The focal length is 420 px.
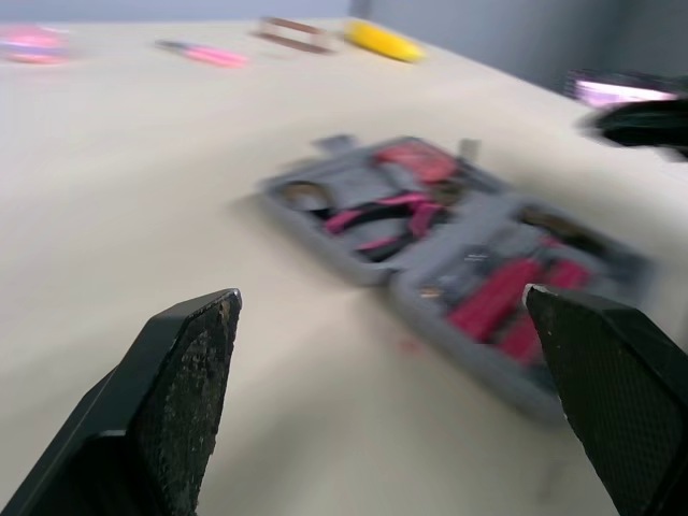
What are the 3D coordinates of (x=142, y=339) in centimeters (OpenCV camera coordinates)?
(-3.3, 1.3, 6.8)

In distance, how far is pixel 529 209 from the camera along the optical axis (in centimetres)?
35.3

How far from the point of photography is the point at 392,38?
0.70m

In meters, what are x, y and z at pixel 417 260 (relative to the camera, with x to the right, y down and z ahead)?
(0.043, 0.000, 0.263)

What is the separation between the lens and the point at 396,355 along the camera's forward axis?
0.22 metres

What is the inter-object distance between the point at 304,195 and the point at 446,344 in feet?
0.47

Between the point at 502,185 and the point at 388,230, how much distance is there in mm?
143

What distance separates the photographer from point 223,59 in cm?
54.9

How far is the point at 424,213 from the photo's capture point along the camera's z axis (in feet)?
1.02

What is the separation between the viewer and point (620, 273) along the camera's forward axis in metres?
0.31

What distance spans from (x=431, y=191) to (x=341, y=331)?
16.3 cm

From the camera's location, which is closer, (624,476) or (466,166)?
(624,476)

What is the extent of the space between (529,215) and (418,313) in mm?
174

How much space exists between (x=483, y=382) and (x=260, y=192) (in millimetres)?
188

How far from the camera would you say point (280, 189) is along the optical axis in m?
0.30

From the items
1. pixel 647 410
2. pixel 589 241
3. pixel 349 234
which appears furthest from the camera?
pixel 589 241

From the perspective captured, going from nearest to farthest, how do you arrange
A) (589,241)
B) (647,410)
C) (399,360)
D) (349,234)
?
(647,410) → (399,360) → (349,234) → (589,241)

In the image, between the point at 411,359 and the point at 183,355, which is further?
the point at 411,359

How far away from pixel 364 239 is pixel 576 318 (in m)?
0.19

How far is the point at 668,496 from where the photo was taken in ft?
0.20

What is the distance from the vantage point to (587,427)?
7.9cm

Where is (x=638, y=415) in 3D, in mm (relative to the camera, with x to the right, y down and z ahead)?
(45, 24, 65)

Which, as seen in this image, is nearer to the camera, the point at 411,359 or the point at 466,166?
the point at 411,359
